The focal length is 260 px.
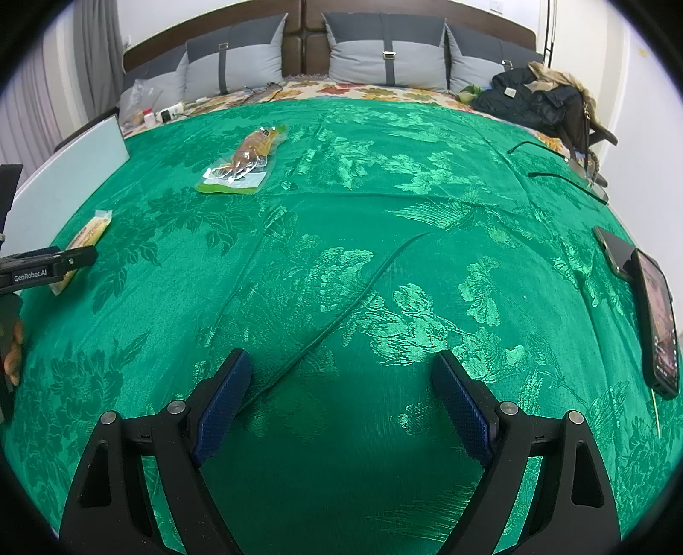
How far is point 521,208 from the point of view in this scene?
0.198m

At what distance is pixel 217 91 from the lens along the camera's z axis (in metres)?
0.946

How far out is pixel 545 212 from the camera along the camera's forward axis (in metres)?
0.196

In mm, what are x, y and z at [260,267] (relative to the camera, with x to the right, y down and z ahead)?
(-48, -9, 156)

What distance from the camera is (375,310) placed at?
135 mm

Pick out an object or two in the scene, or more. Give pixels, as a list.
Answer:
- eyeglasses [559, 177]

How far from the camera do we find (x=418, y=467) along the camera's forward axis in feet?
0.282

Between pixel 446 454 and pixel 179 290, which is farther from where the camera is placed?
pixel 179 290

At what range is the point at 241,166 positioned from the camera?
8.88 inches

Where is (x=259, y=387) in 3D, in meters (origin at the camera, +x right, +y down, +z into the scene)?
(-0.036, 0.048, 0.110)

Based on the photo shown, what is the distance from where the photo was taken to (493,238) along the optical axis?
170 mm

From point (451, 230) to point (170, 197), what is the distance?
26.4 centimetres

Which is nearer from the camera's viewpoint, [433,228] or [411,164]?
[433,228]

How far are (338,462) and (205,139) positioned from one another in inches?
16.89

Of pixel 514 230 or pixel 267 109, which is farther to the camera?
pixel 267 109

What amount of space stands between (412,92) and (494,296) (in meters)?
1.103

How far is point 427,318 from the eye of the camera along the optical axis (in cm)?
13.1

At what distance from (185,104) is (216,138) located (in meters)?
1.089
